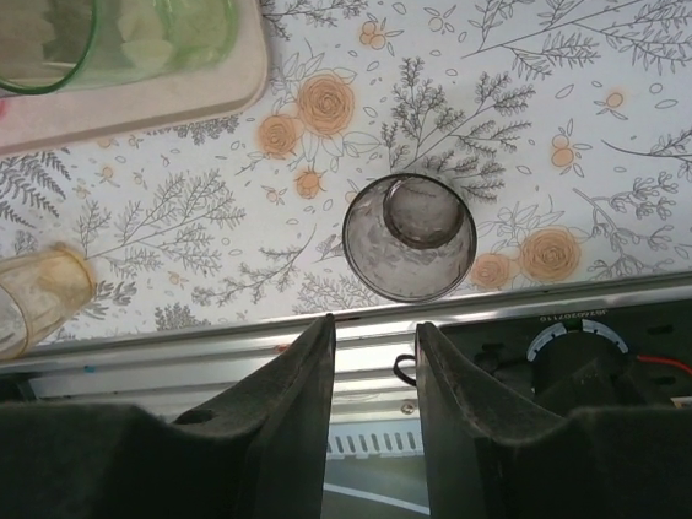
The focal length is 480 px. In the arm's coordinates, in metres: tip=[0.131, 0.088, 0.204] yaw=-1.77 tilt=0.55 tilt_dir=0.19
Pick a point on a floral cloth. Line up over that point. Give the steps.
Floral cloth: pixel (592, 111)
Where the gripper would land: (444, 200)
Offset right in the picture ≈ 0.086 m
Offset up in the picture ≈ 0.059 m
Picture right, in the arm's axes = (cos(yaw), sin(yaw)) = (cos(-1.77), sin(-1.77)) = (-0.198, -0.980)
Picture up, in the arm's axes = (-sin(yaw), cos(yaw)) = (0.980, -0.198)
Move = offset right × picture right + offset up × picture up = 0.086 × (-0.198, -0.980) + 0.059 × (0.980, -0.198) = (0.041, -0.096) m
Goal = tip + move = (0.131, 0.088) + (0.041, -0.096) = (0.172, -0.008) m
Distance to move = √(0.041² + (-0.096)²) = 0.104 m
Lined up to begin with (within 0.02 m)? 0.104 ≥ 0.02, so no
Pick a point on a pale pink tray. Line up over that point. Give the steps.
Pale pink tray: pixel (22, 124)
Where the gripper would land: (444, 200)
Offset right in the picture ≈ -0.325 m
Offset up in the picture ≈ 0.044 m
Picture right, in the arm's axes = (cos(yaw), sin(yaw)) = (cos(-1.77), sin(-1.77)) = (-0.198, -0.980)
Picture up, in the arm's axes = (-sin(yaw), cos(yaw)) = (0.980, -0.198)
Move = offset right × picture right + offset up × picture up = -0.325 × (-0.198, -0.980) + 0.044 × (0.980, -0.198) = (0.107, 0.310) m
Goal = tip + move = (0.131, 0.088) + (0.107, 0.310) = (0.238, 0.398) m
Distance to move = √(0.107² + 0.310²) = 0.328 m
Lined up to begin with (within 0.02 m)? 0.328 ≥ 0.02, so no
